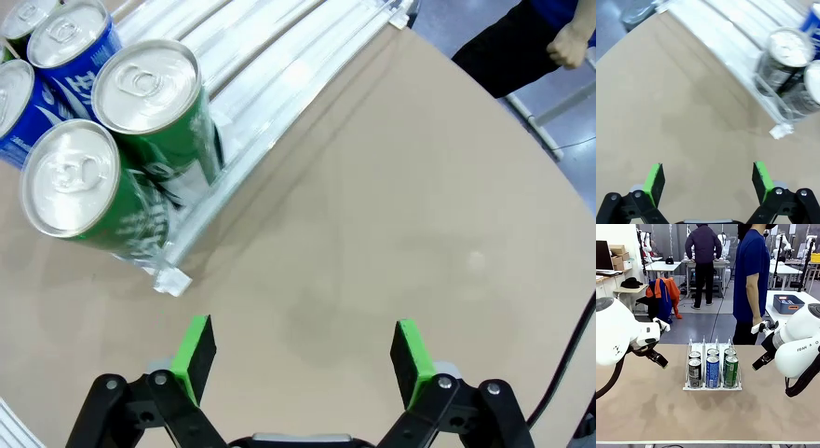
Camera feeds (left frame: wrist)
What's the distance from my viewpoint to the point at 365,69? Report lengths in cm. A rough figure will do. It's about 31 centimeters away.
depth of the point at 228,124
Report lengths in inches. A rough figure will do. Maybe 11 inches.
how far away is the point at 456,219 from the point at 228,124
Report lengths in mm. Approximately 226 millimeters.
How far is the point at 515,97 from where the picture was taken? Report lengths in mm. The depth is 1422 millimeters.
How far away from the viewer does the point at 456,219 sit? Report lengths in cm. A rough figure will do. About 30 centimeters.
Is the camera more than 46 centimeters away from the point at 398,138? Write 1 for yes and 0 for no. 0
